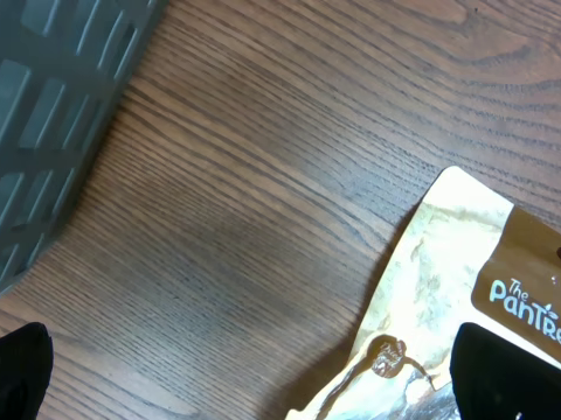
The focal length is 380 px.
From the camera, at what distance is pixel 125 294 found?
0.229 m

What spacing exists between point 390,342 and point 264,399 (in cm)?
8.7

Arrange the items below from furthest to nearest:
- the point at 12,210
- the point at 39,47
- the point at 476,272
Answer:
the point at 476,272
the point at 12,210
the point at 39,47

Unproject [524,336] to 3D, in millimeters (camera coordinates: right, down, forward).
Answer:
(125, 65, 206)

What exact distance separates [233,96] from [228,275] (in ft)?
0.350

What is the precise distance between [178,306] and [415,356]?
0.140m

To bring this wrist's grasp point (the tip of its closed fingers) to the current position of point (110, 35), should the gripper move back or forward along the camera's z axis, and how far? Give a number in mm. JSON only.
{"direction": "forward", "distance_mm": 46}

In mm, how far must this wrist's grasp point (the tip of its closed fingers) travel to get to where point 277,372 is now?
156

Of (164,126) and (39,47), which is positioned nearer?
(39,47)

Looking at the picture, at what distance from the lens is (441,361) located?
9.5 cm

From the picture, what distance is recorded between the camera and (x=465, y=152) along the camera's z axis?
0.225 metres

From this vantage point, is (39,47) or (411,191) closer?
(39,47)

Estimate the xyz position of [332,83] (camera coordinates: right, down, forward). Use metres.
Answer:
(0.029, -0.072, 0.220)

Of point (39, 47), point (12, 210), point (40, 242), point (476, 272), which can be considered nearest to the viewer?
point (39, 47)

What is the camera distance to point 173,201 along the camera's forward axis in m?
0.224

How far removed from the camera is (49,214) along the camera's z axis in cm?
18.1

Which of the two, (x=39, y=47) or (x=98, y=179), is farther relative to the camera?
(x=98, y=179)

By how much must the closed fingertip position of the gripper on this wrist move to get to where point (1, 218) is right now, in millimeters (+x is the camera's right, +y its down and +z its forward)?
(-92, -31, 35)

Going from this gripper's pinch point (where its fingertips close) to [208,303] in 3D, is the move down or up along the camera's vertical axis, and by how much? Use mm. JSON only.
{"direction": "down", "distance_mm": 24}

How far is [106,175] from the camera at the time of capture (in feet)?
0.728

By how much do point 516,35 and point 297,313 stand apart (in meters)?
0.198

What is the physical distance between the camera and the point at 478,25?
0.717 feet

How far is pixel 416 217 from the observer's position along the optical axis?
22.1 cm

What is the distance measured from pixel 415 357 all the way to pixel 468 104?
144 millimetres

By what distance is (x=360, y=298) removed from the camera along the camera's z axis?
23.1cm

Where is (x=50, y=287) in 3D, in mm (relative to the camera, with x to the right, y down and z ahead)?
(-146, 50, 228)

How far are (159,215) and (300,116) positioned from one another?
0.336 feet
